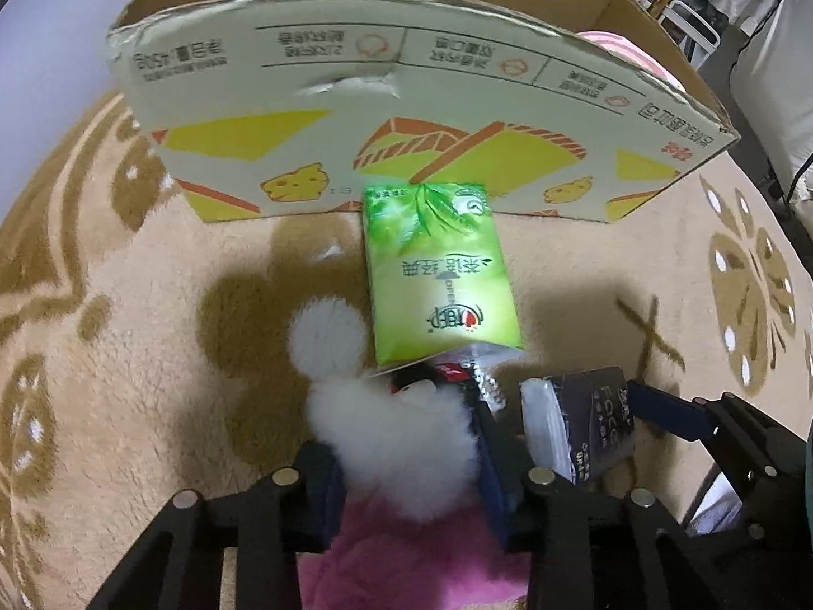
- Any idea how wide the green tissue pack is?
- 5.1 cm
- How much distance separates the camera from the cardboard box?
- 8.6 cm
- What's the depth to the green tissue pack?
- 12.0 cm
